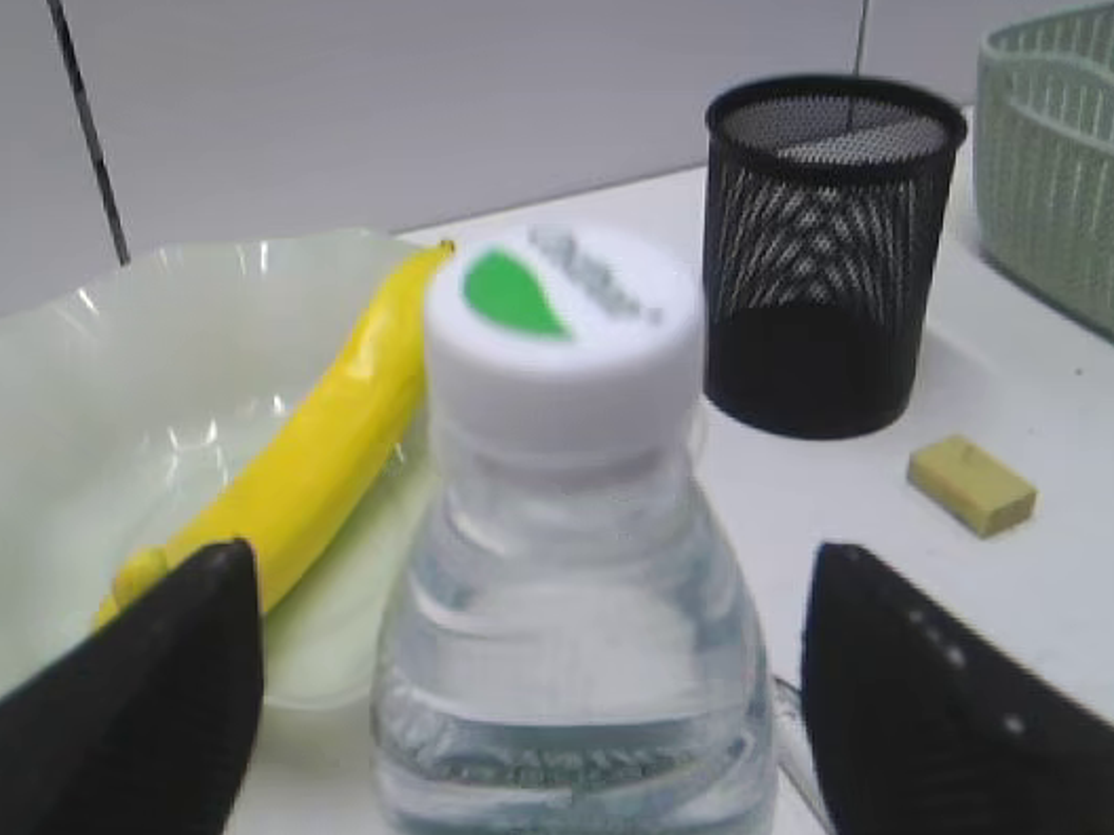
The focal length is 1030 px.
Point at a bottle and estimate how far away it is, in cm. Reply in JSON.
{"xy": [591, 633], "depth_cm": 12.1}
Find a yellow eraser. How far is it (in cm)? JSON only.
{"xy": [961, 475], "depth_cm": 32.1}
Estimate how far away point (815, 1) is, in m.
0.54
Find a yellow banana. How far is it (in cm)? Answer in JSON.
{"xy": [300, 490], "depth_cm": 29.3}
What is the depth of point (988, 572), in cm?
30.2
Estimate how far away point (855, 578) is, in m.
0.11
